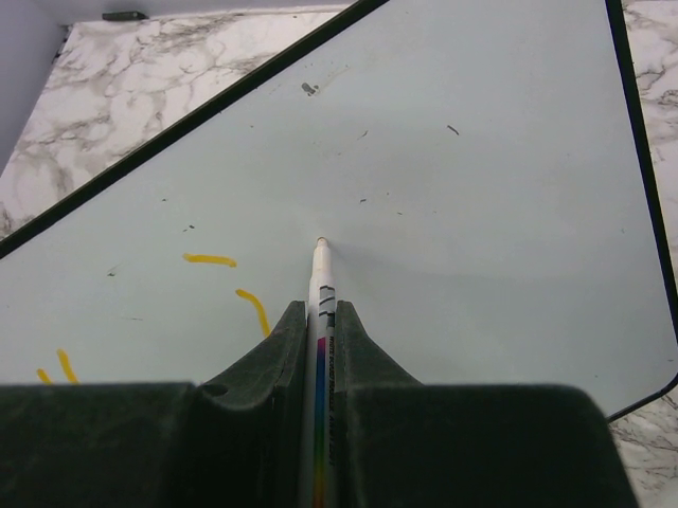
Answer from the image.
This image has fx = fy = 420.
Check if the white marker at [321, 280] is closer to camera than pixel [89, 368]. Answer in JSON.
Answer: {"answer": true}
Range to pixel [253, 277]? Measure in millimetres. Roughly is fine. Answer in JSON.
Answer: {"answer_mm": 183}
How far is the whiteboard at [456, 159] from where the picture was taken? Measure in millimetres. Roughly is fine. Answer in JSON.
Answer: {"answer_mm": 171}
